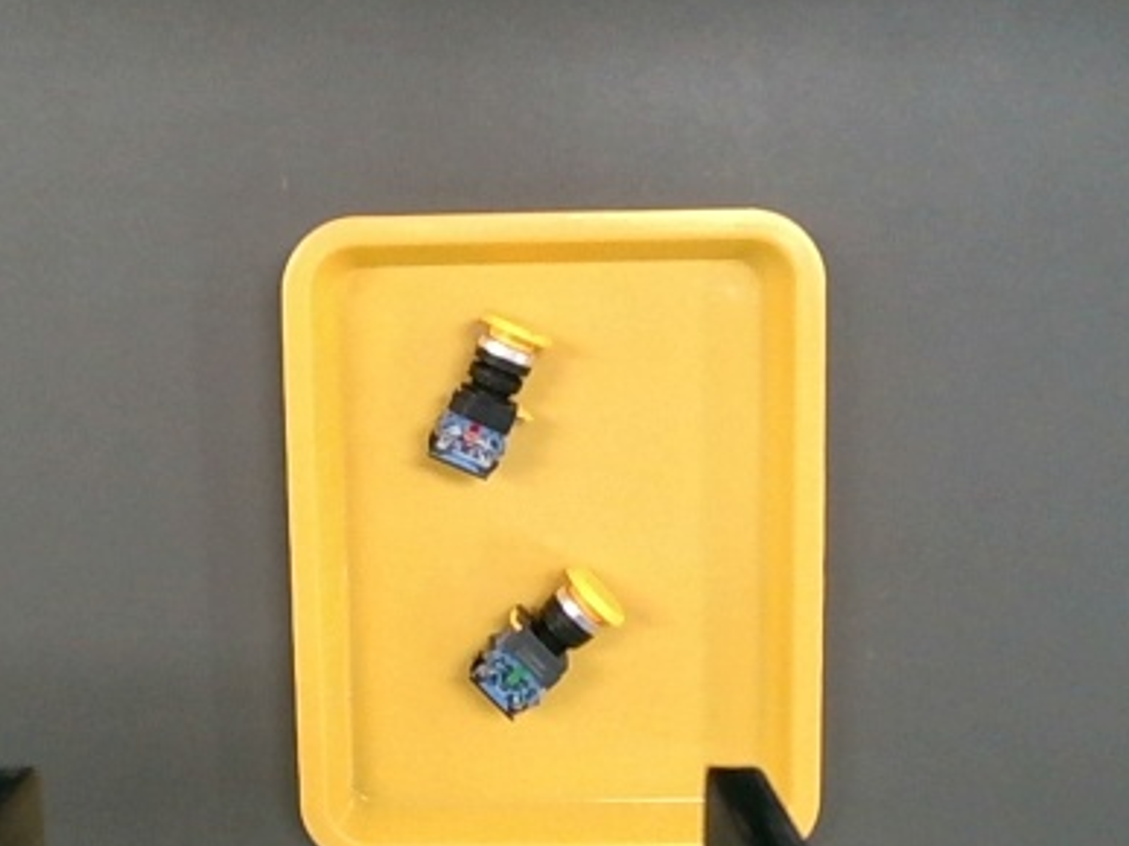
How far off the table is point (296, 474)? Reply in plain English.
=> It's 2.6 centimeters up.
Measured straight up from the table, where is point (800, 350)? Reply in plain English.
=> It's 1.8 centimeters up.
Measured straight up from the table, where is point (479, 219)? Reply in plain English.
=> Its height is 2.4 centimeters.
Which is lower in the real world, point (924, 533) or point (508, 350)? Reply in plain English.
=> It's point (924, 533).
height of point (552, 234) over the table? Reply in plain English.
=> Its height is 2.2 centimeters.
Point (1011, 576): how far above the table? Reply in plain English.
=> It's 0.0 centimeters up.
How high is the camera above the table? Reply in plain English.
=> The camera is at 58.5 centimeters.
